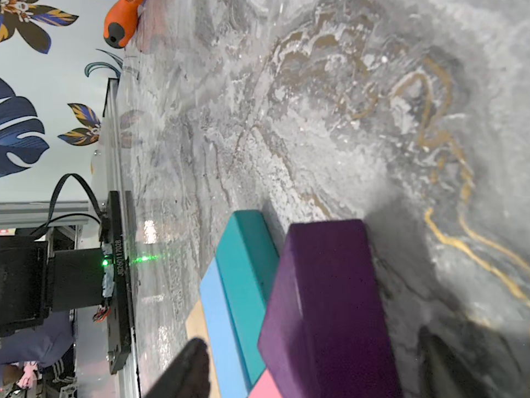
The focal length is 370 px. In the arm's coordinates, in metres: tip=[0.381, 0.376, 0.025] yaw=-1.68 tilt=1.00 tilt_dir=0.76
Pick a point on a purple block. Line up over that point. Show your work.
Purple block: at (331, 329)
Where the gripper would land: (319, 359)
Error right in the picture ~ 0.007 m
Error up in the picture ~ 0.010 m
Picture right, in the arm's axes = (cos(yaw), sin(yaw)) = (cos(-1.68), sin(-1.68)) = (-0.109, -0.994)
Picture up, in the arm's axes = (-sin(yaw), cos(yaw)) = (0.994, -0.109)
Move = error right * picture right + error up * picture up = 0.007 * (-0.109, -0.994) + 0.010 * (0.994, -0.109) = (0.009, -0.008) m
Target = tip + move = (0.381, 0.376) + (0.009, -0.008) = (0.390, 0.368) m
Distance to move = sqrt(0.009**2 + (-0.008)**2) = 0.012 m
Lined up to begin with (within 0.02 m)? 0.012 < 0.02, so yes
